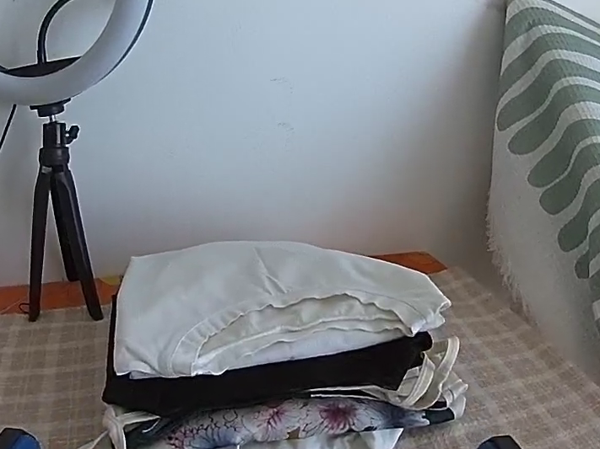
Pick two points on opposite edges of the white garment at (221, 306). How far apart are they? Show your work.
True size: about 24.9 cm
Edges: (114, 326), (419, 272)
Apparent size = sqrt((419 - 114)^2 + (326 - 272)^2) = 310 px
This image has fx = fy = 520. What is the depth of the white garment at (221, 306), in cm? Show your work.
Distance from the camera = focal length * true size / apparent size = 520 * 24.9 / 310 = 41.8 cm
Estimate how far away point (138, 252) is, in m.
0.635
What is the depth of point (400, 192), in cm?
69.1
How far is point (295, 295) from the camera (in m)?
0.419
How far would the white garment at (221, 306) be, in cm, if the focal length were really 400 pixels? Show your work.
Distance from the camera = focal length * true size / apparent size = 400 * 24.9 / 310 = 32.1 cm
